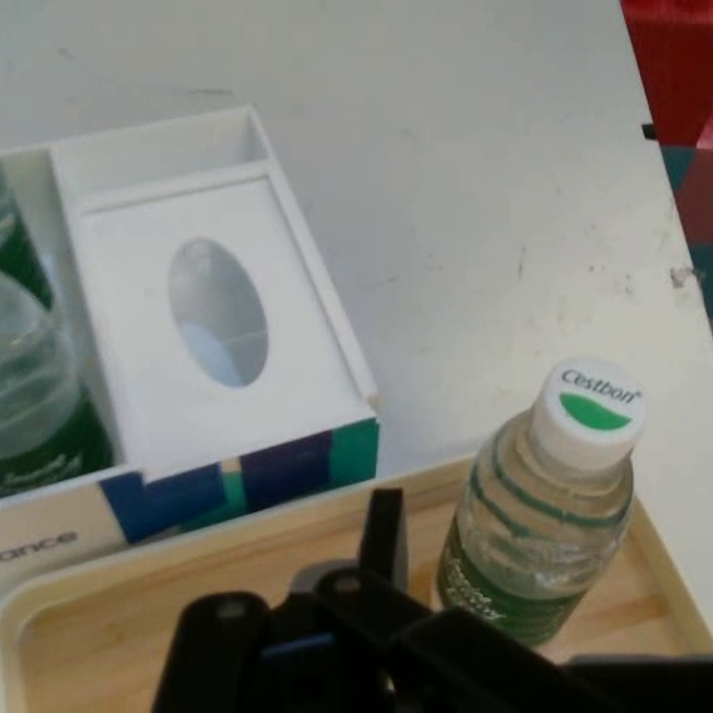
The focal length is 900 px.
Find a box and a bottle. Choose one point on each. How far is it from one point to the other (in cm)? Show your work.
Box: at (225, 372), depth ≈ 42.8 cm
Bottle: at (542, 513), depth ≈ 29.6 cm
Gap in the image plane ≈ 14.3 cm
Depth gap = 42.8 - 29.6 = 13.2 cm
Straight-line distance = sqrt(gap in the image plane^2 + depth gap^2) = sqrt(14.3^2 + 13.2^2) = 19.5 cm
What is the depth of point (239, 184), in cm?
44.8
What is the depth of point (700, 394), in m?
0.496
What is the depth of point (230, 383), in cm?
41.9
